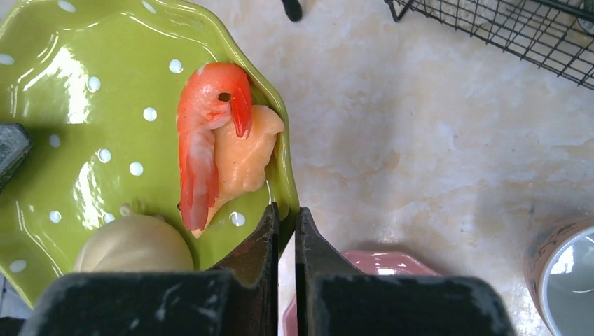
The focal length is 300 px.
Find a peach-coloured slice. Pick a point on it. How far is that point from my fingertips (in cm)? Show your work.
Where the fingertips would meet: at (289, 211), depth ≈ 14.9 cm
Peach-coloured slice: at (242, 154), depth ≈ 12.9 cm
Ahead = object depth - fingertip depth = 12.9 - 14.9 = -2.0 cm
Right of the fingertips ≈ -1.9 cm
Down from the fingertips ≈ -2.7 cm
Straight-line distance = sqrt(ahead^2 + right^2 + down^2) = sqrt((-2.0)^2 + (-1.9)^2 + (-2.7)^2) = 3.9 cm
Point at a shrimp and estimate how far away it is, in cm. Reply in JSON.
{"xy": [219, 80], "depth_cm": 12.3}
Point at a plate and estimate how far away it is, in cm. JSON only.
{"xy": [101, 57], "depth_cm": 15.2}
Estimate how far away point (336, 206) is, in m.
0.316
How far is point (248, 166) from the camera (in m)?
0.131
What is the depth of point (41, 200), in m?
0.174
